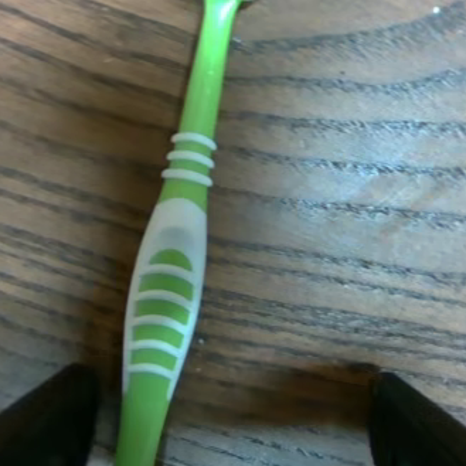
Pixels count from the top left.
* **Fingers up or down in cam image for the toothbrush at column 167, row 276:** up
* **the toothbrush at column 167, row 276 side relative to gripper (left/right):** left
